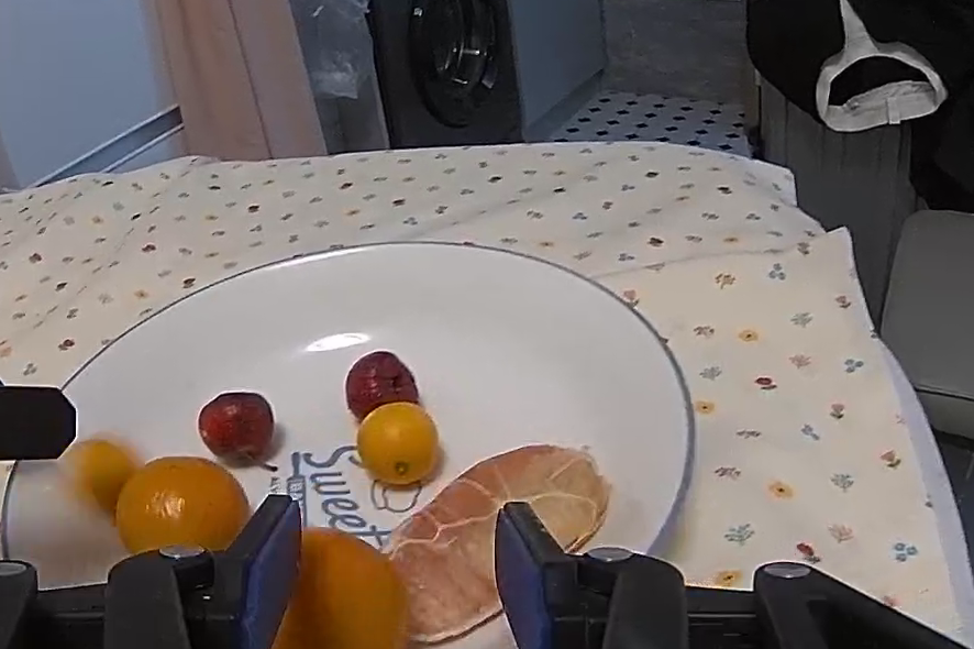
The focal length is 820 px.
**Question:** To put the small round brown fruit at x=236, y=426 at the peeled pomelo segment, which way in the frame must it move? Answer with up or down.
**Answer:** Down

**Question:** Which horizontal direction in the frame leads the small round brown fruit at x=236, y=426 to the peeled pomelo segment?
**Answer:** Right

**Question:** Hey, quick question: would the small round brown fruit at x=236, y=426 be too wide for the gripper if the fingers open to 50 mm? True or false?
**Answer:** False

**Question:** To get to the small round brown fruit at x=236, y=426, what vertical direction in the photo does the large orange mandarin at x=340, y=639 need to move in?
**Answer:** Up

**Question:** right or left: where does the small round brown fruit at x=236, y=426 have to go to get to the white plate at x=517, y=351?
**Answer:** Right

